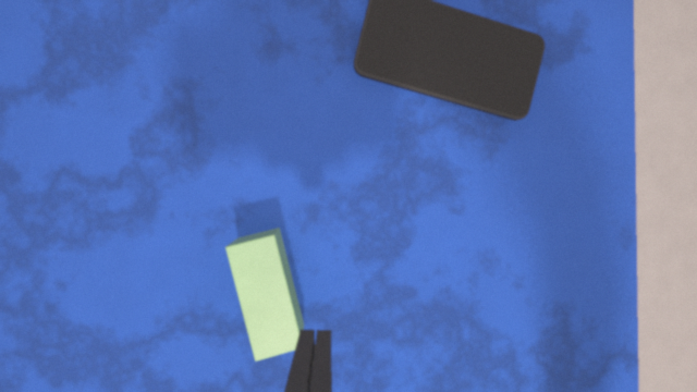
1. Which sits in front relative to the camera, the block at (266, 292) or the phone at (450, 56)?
the block
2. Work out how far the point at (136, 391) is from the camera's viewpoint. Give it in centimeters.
28.5 cm
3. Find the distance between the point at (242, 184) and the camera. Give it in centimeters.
28.9 cm
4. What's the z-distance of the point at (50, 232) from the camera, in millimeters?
275 mm
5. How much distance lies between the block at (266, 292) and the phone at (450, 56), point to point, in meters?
0.229 m
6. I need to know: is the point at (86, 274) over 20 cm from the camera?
yes
